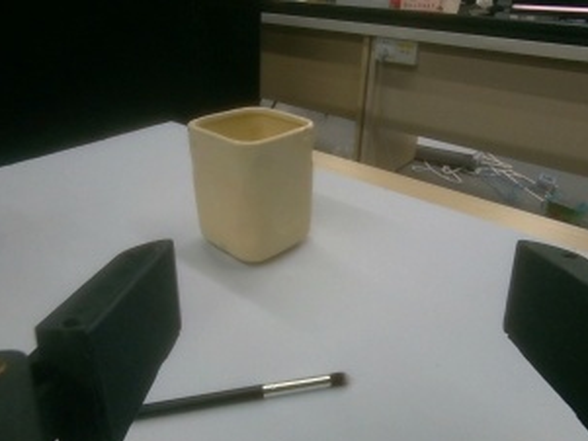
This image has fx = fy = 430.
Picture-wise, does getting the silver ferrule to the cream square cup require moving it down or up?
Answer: Up.
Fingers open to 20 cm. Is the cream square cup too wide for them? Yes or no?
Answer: No.
